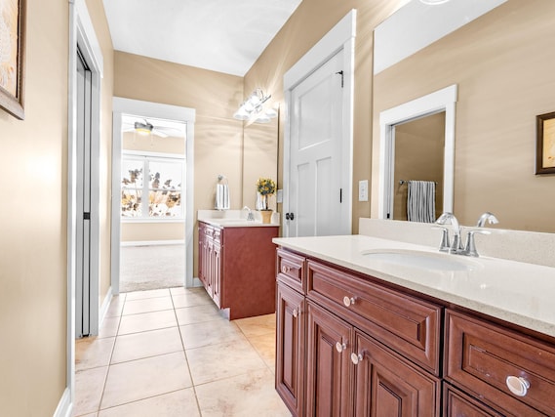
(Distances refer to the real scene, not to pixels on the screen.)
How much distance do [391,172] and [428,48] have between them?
23.6 inches

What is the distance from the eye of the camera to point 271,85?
3.08 meters

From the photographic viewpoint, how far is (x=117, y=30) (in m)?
3.01

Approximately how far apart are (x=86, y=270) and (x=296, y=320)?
1882mm

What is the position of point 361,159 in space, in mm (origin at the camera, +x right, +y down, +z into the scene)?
(509, -294, 1788)

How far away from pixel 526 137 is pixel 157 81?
3639 millimetres

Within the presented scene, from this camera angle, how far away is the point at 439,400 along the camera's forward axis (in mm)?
666

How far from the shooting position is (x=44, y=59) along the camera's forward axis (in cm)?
123

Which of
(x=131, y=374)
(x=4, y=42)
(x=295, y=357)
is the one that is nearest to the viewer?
(x=4, y=42)

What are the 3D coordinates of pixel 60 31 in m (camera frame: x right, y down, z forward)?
(-1.00, -0.82, 1.44)

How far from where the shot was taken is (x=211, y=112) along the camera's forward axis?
380 cm

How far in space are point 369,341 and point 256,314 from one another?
77.2 inches

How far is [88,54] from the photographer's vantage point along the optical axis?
2.10m

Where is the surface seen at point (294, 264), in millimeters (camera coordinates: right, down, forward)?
(79, 256, 1384)

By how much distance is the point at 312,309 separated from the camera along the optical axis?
1.22 metres

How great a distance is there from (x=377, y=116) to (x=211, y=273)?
216cm

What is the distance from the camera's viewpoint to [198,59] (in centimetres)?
351

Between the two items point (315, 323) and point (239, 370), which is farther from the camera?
point (239, 370)

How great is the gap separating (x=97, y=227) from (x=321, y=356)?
2.07 metres

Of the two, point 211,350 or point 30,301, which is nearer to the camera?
point 30,301

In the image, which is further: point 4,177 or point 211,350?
point 211,350

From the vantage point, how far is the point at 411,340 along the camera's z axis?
747 mm

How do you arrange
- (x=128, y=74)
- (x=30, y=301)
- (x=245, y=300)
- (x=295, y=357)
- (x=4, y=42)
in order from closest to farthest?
(x=4, y=42)
(x=30, y=301)
(x=295, y=357)
(x=245, y=300)
(x=128, y=74)
